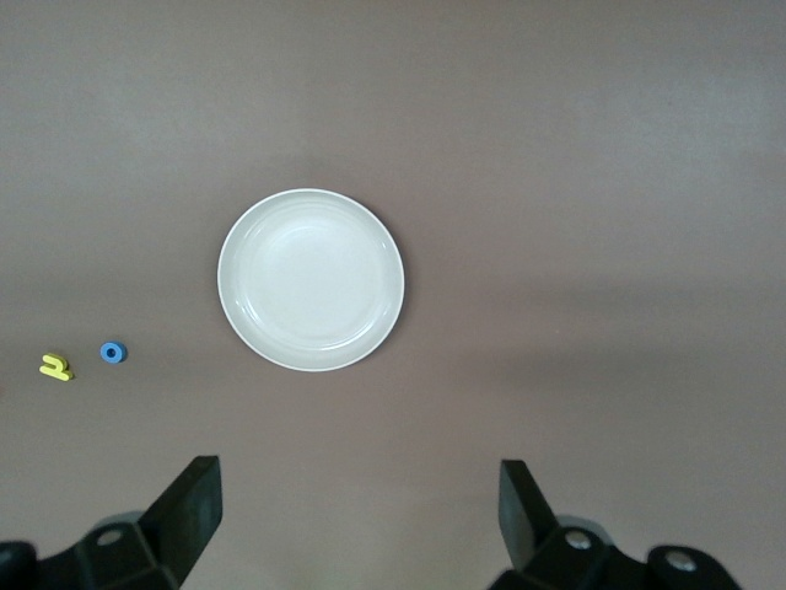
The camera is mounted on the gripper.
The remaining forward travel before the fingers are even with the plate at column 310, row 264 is 37.0 cm.
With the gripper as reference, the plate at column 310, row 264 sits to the left.
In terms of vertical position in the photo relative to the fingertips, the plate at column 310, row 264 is further up.
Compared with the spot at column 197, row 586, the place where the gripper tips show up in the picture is higher.
